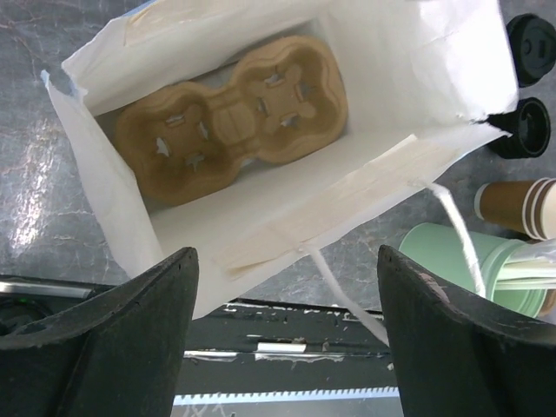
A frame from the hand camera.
Input: How far should I advance the hand so its fingertips are level with the brown cup carrier seen at 194,129? Answer in cm. No need to be exact. Spell it out.
Output: Twenty-two centimetres
Input: left/right distance from the fingertips to the brown cup carrier seen at 194,129
Answer in cm. No need to be exact. Spell it out.
Output: Nine centimetres to the left
